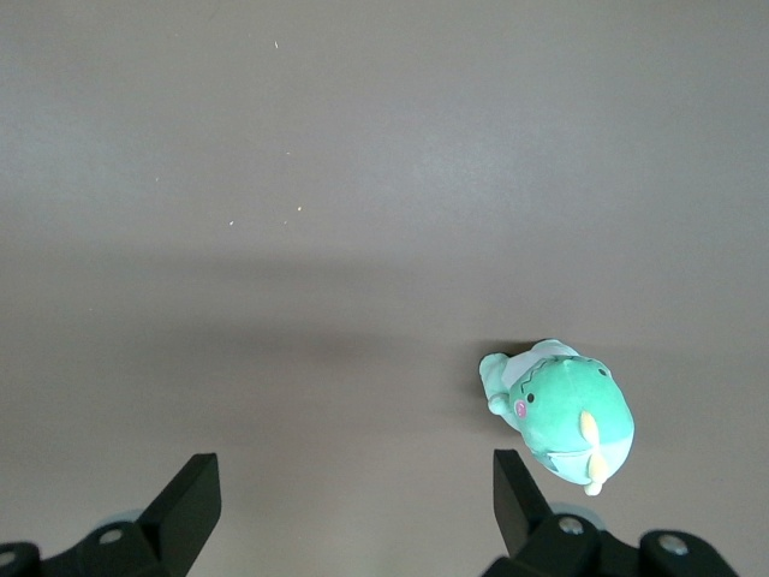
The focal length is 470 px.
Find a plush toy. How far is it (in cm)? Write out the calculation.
Pixel: (556, 396)
Edge pixels: (525, 441), (603, 363)
Apparent span = sqrt((603 - 525)^2 + (441 - 363)^2) = 110 px
Actual span ≈ 9.8 cm
Distance from the camera = focal length * actual span / apparent span = 470 * 9.8 / 110 = 41.9 cm
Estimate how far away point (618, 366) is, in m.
0.56
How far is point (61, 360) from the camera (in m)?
0.58
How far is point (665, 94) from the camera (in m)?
0.51
